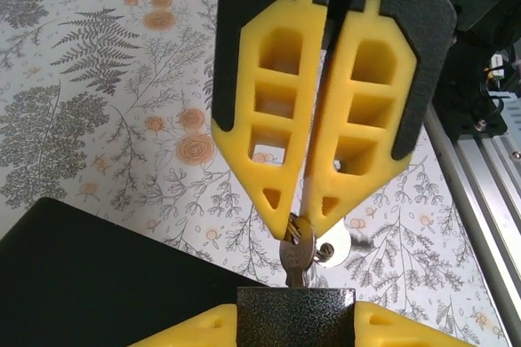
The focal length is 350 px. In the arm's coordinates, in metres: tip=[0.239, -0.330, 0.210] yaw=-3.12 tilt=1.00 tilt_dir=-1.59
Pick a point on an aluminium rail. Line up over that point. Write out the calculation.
Aluminium rail: at (507, 203)
Going straight down, the gripper lands at: (294, 321)
Gap right in the picture ≈ 0.234 m
Gap up in the picture ≈ 0.157 m
Picture right, in the arm's axes = (cos(yaw), sin(yaw)) = (cos(-3.12), sin(-3.12)) = (-1.000, -0.022)
Picture up, in the arm's axes = (-sin(yaw), cos(yaw)) = (0.022, -1.000)
Move = gap right * picture right + gap up * picture up = 0.234 * (-1.000, -0.022) + 0.157 * (0.022, -1.000) = (-0.231, -0.162) m
Target = tip + move = (0.239, -0.330) + (-0.231, -0.162) = (0.008, -0.492) m
Distance to move = sqrt((-0.231)^2 + (-0.162)^2) = 0.282 m
Already lined up (within 0.02 m)? 0.282 >= 0.02, so no
